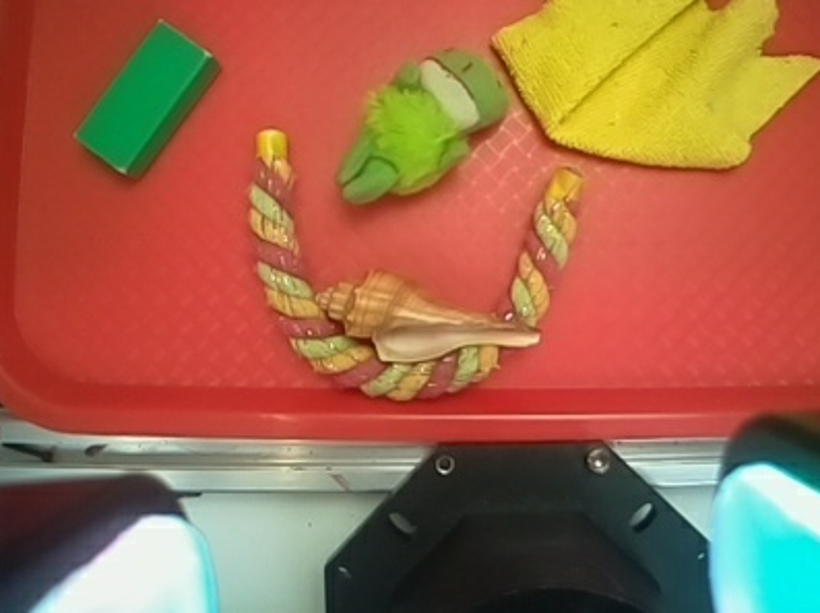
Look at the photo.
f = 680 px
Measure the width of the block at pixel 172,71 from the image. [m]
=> 0.031 m
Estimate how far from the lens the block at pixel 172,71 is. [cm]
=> 26.8 cm
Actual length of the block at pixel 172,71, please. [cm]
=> 5.9 cm
